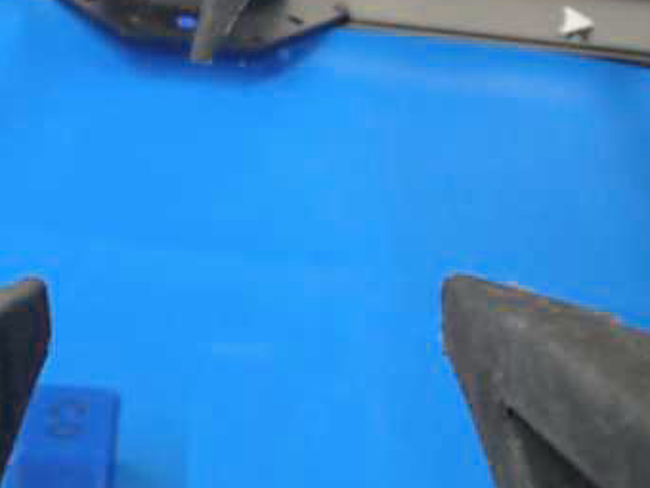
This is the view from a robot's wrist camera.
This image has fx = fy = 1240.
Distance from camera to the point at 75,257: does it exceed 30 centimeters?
Yep
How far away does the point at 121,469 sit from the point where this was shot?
50 centimeters
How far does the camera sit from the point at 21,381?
15 centimeters
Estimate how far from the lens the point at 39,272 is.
58 centimeters
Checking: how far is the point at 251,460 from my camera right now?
51 centimeters
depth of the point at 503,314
13 centimeters
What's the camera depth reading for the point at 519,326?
13 centimeters
